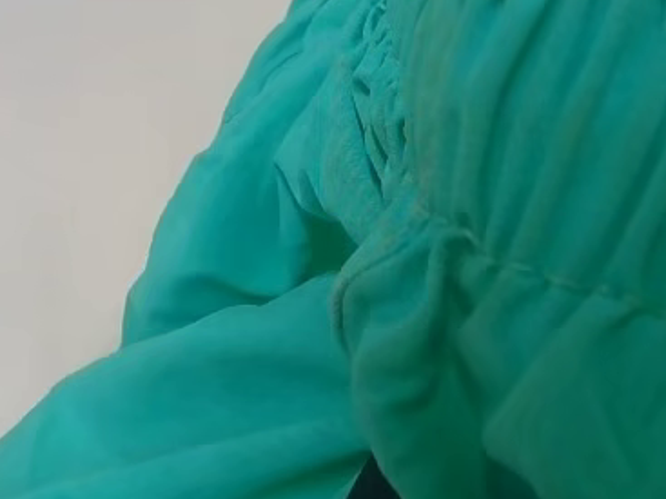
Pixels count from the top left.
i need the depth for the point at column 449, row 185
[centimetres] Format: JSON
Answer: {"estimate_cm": 6.4}
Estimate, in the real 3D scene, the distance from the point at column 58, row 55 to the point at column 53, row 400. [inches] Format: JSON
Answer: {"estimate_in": 7.6}
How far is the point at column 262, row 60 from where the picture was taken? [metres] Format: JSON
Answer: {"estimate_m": 0.188}
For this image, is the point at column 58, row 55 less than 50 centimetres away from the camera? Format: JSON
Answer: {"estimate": true}
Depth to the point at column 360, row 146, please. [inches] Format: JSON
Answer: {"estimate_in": 4.3}
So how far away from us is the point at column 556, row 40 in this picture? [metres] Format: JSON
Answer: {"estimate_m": 0.061}
